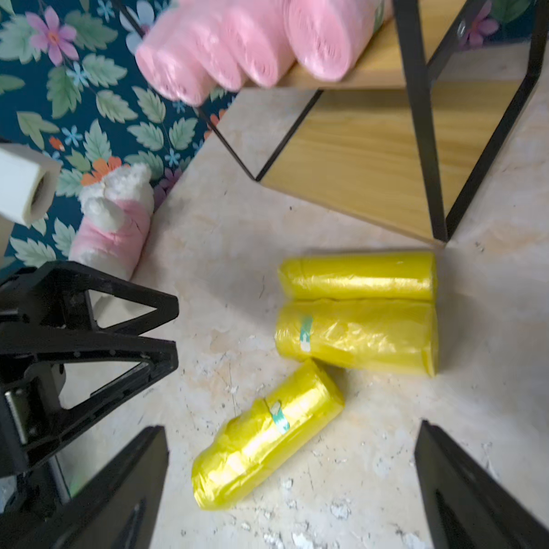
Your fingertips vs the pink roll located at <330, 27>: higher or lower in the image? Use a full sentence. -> In the image, the fingertips appear lower than the pink roll located at <330, 27>.
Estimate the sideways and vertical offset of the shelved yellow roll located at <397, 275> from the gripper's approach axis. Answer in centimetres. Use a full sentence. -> It's 9 cm right and 3 cm down in the gripper's frame.
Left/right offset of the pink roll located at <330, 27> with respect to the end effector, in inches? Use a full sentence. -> The left/right gap between the gripper fingers and the pink roll located at <330, 27> measures 1 in right.
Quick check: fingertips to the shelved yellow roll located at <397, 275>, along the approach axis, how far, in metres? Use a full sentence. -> The gripper's remaining advance to be level with the shelved yellow roll located at <397, 275> is 0.16 m.
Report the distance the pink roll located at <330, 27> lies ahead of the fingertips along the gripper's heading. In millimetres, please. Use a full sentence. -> Measured along the approach axis, the fingertips are short of the pink roll located at <330, 27> by 139 mm.
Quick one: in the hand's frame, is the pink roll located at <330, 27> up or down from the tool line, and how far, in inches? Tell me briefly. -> The gripper should go 5 in up.
